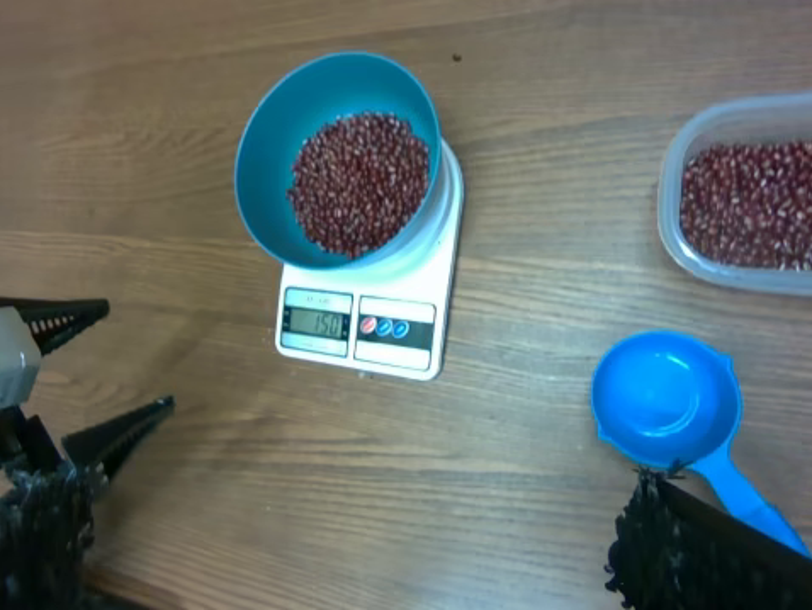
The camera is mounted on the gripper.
Q1. What do the fingertips have to move, sideways, up/down and forward/back, to reach the bowl at (345, 84)?
A1. left by 0.6 inches, up by 1.8 inches, forward by 15.8 inches

Q2. Does the display at (311, 321) appear on the right-hand side relative to the gripper? Write 1 for yes and 0 for no.
A2. 0

Q3. In order to align with the small blue scoop at (666, 389), should the arm translate left or right?
A3. right

Q4. How far is the small blue scoop at (666, 389) from where the picture was taken?
A4. ~14.2 inches

Q5. How far away is the scale at (360, 315) from the hand's fingertips?
A5. ~14.8 inches

